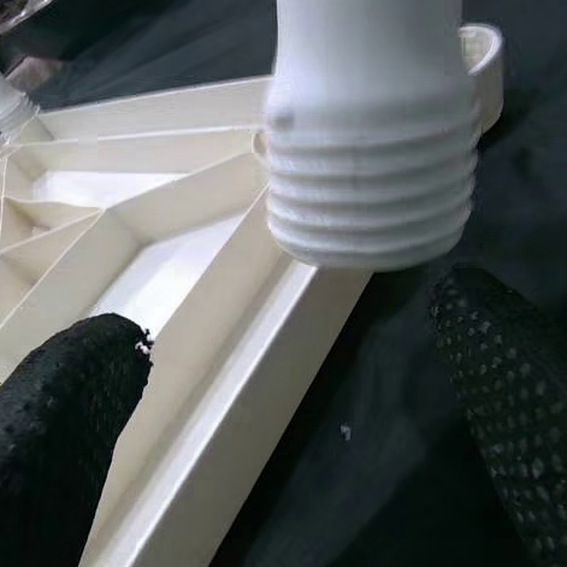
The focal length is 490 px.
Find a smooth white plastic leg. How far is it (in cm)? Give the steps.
Pixel: (373, 110)
Endpoints: (267, 134), (478, 134)
Size in the image = 478 - 267 = 211 px
Actual size ≈ 4.2 cm
Depth = focal length * actual size / size in the image = 490 * 4.2 / 211 = 9.8 cm
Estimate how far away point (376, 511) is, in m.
0.139
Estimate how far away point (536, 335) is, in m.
0.072
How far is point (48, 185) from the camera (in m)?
0.430
